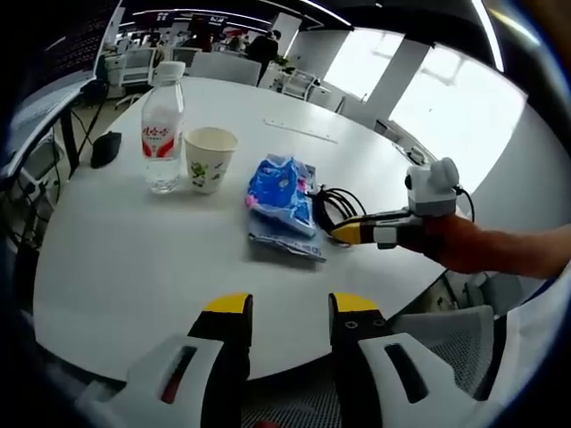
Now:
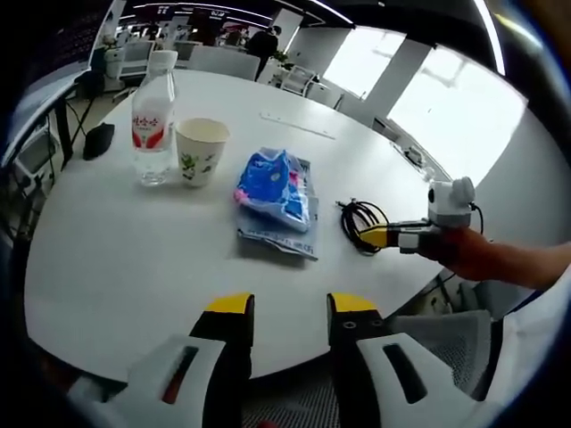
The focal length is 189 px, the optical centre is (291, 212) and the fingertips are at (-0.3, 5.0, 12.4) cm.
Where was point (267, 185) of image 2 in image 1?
[276, 191]
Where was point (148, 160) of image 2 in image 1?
[158, 168]
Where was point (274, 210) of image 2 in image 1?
[284, 215]
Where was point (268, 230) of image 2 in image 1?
[277, 234]
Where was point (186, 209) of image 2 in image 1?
[196, 215]
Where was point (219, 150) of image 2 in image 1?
[227, 158]
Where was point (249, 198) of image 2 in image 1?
[259, 203]
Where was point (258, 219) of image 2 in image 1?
[268, 224]
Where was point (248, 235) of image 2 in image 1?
[260, 239]
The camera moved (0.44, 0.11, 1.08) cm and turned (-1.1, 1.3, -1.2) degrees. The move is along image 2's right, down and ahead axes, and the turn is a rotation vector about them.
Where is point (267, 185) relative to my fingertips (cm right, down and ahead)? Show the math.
Same point in image 1: (276, 191)
Lens distortion: small
With the camera's turn undone = (276, 191) rotated by (1.1, -1.3, 1.2) degrees = (272, 187)
Parallax in x = 272 - 267 = 5 px, too small to triangulate
Depth ≈ 27.6 cm
Right of the camera ≈ -3.5 cm
Down from the camera ≈ -4.1 cm
Offset = (right, down, depth) - fingertips = (-3.5, -4.1, 27.6) - (-0.3, 5.0, 12.4) = (-3.2, -9.1, 15.2) cm
Between the fingers? no
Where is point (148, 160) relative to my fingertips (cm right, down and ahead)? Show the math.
Same point in image 1: (158, 168)
Lens distortion: too large to triangulate
Depth ≈ 17.5 cm
Right of the camera ≈ -17.4 cm
Down from the camera ≈ -6.4 cm
Offset = (right, down, depth) - fingertips = (-17.4, -6.4, 17.5) - (-0.3, 5.0, 12.4) = (-17.1, -11.4, 5.1) cm
Between the fingers? no
